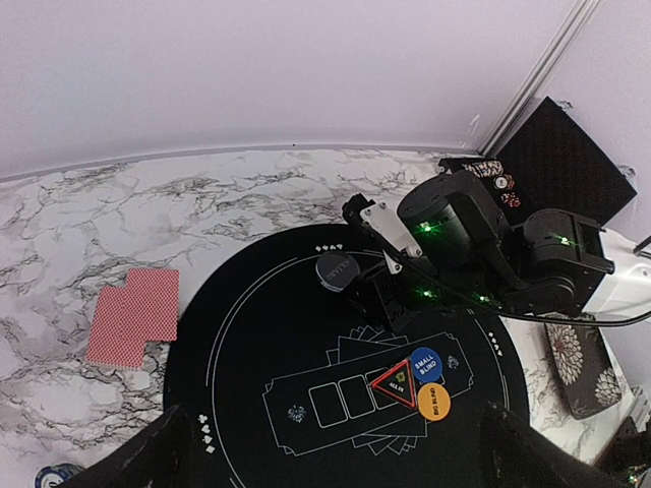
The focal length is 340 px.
Estimate from the photo: is the blue button near [425, 361] within 8 in of the gripper's fingertips in a straight line? Write 1 for yes and 0 for no.
Answer: 0
Hey, the place where the blue button near [425, 361] is: how would the red-edged black triangle near [394, 383] have to move to get there, in the camera's left/right, up/down and forward/back? Measure in inches. A rough figure will do.
Answer: right 2, up 1, forward 1
